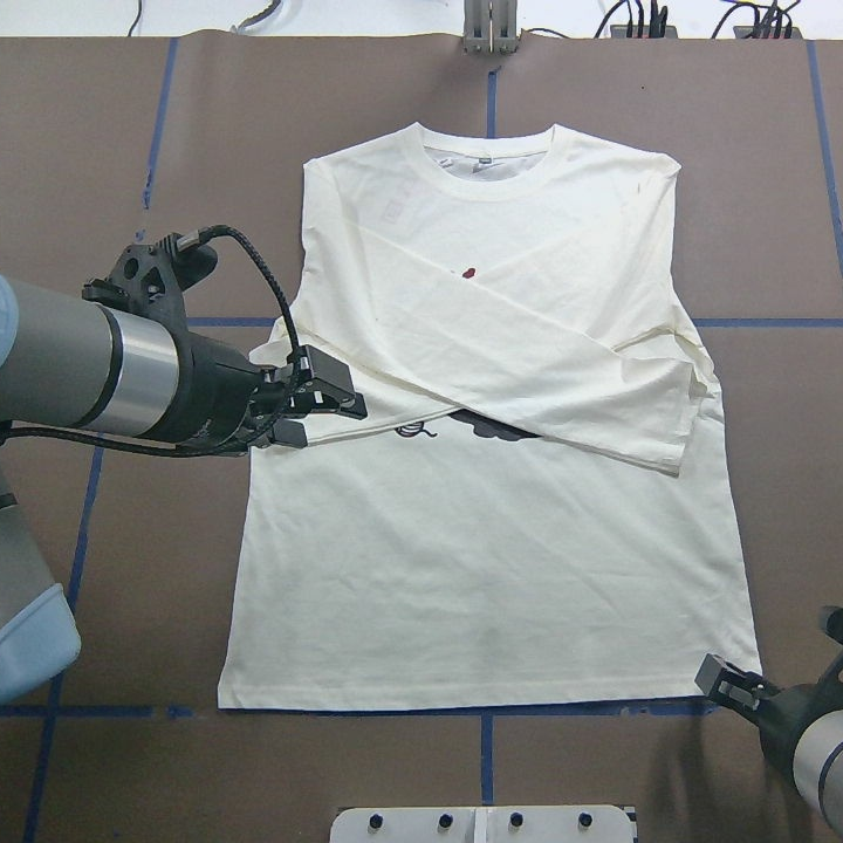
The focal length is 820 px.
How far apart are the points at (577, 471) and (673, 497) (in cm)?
10.0
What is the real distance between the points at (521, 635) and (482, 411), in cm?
22.9
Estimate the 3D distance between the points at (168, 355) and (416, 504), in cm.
36.8
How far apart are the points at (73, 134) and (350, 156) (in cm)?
33.6
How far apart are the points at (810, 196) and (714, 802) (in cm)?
67.6
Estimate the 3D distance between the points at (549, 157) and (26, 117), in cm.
63.2
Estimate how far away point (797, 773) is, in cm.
54.9
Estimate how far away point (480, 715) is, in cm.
75.7
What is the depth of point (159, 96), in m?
1.002
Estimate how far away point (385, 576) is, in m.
0.797
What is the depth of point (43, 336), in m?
0.427
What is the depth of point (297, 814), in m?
0.725
